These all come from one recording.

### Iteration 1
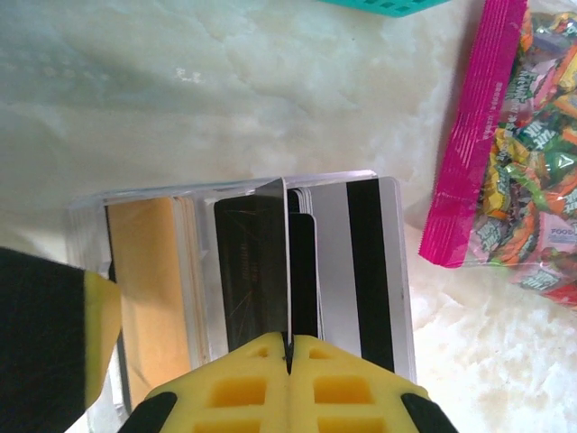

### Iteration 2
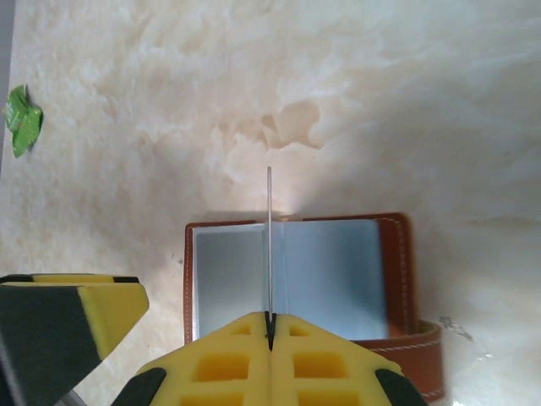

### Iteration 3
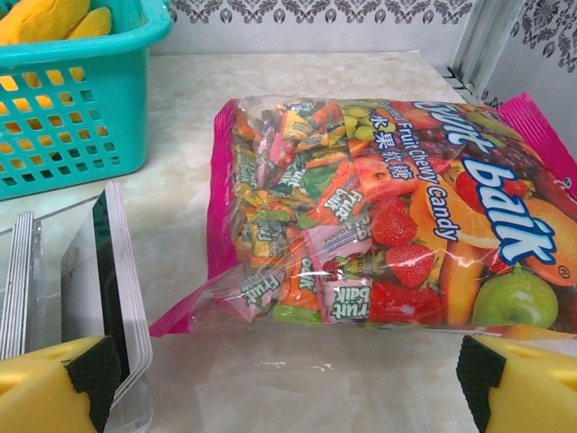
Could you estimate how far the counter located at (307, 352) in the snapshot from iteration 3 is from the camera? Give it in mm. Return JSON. {"answer_mm": 177}
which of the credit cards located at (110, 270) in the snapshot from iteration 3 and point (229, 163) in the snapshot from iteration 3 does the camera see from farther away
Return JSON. {"answer": "point (229, 163) in the snapshot from iteration 3"}
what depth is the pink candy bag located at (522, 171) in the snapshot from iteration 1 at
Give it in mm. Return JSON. {"answer_mm": 220}
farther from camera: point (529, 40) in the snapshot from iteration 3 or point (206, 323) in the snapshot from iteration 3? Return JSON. {"answer": "point (529, 40) in the snapshot from iteration 3"}
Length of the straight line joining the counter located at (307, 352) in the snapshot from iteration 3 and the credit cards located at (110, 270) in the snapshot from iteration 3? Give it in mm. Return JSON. {"answer_mm": 101}
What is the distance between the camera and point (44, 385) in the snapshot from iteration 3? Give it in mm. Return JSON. {"answer_mm": 67}
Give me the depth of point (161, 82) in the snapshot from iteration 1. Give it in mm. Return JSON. {"answer_mm": 168}
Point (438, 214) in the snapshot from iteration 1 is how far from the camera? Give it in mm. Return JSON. {"answer_mm": 217}
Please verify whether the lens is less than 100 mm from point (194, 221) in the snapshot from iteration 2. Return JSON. {"answer": false}
